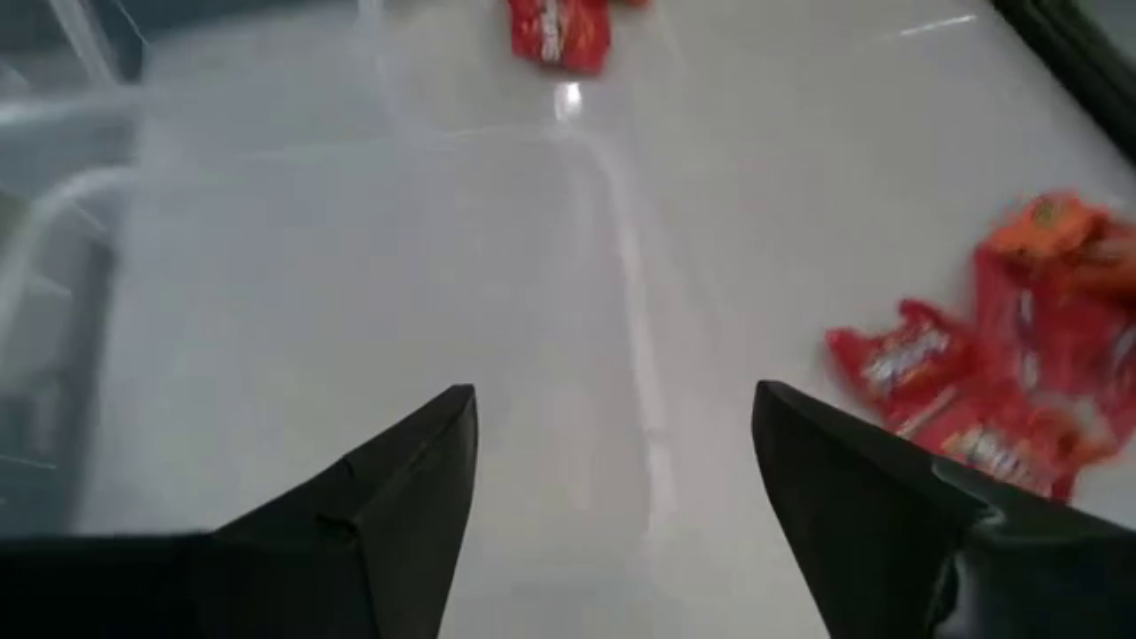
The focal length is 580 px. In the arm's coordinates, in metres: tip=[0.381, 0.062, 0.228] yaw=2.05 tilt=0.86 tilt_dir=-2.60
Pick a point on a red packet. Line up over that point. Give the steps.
Red packet: pixel (561, 27)
Spot straight below the gripper: (617, 554)
Error right in the picture ≈ -0.028 m
Error up in the picture ≈ 0.393 m
Picture right, in the arm's axes = (cos(yaw), sin(yaw)) = (cos(2.05), sin(2.05)) = (-0.461, 0.887)
Picture up, in the arm's axes = (-sin(yaw), cos(yaw)) = (-0.887, -0.461)
Move = error right × picture right + error up × picture up = -0.028 × (-0.461, 0.887) + 0.393 × (-0.887, -0.461) = (-0.336, -0.206) m
Target = tip + move = (0.381, 0.062) + (-0.336, -0.206) = (0.045, -0.144) m
Length of the move = √((-0.336)² + (-0.206)²) = 0.394 m
Lined up before moving (within 0.02 m)? 0.394 ≥ 0.02, so no
